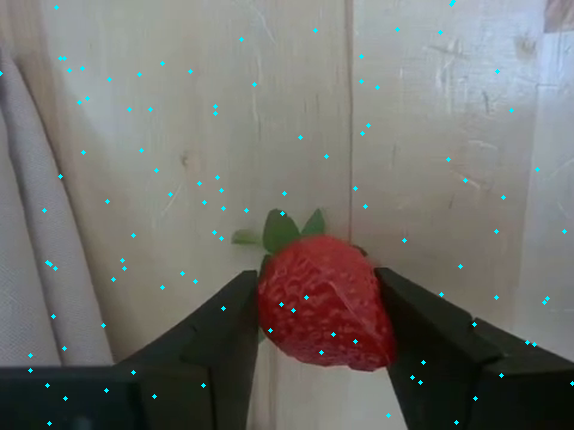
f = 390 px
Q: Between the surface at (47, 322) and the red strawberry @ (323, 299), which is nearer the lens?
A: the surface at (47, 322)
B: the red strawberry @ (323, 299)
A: B: the red strawberry @ (323, 299)
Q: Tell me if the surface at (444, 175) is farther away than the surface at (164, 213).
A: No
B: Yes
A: A: No
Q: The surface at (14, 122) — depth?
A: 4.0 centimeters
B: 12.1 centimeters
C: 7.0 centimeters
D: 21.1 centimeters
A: B: 12.1 centimeters
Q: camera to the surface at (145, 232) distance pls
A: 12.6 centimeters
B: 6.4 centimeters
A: A: 12.6 centimeters
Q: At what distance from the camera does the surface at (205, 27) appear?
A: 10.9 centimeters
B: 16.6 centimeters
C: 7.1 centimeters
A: A: 10.9 centimeters
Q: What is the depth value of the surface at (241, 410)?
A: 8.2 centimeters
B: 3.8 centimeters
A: A: 8.2 centimeters
